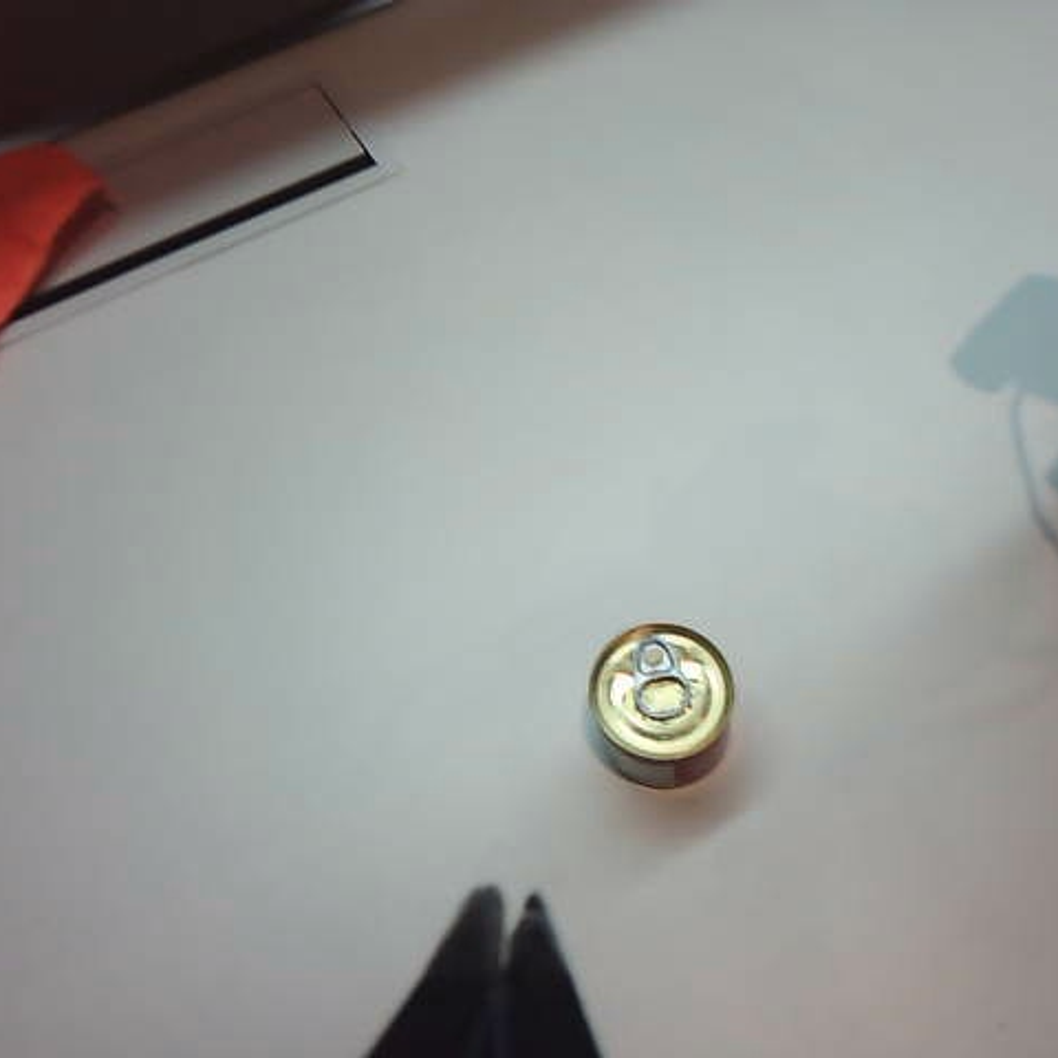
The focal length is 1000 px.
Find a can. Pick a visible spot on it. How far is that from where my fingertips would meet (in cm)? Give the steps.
Where the fingertips would meet: pixel (507, 933), depth ≈ 9.5 cm
Can: pixel (662, 682), depth ≈ 34.2 cm
Ahead = object depth − fingertip depth = 34.2 − 9.5 = 24.7 cm
Right of the fingertips ≈ 2.9 cm
Down from the fingertips ≈ 1.4 cm
Total distance = √(ahead² + right² + down²) = √(24.7² + 2.9² + 1.4²) = 24.9 cm
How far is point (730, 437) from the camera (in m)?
0.478
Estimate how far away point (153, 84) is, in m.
0.655
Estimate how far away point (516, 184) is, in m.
0.583
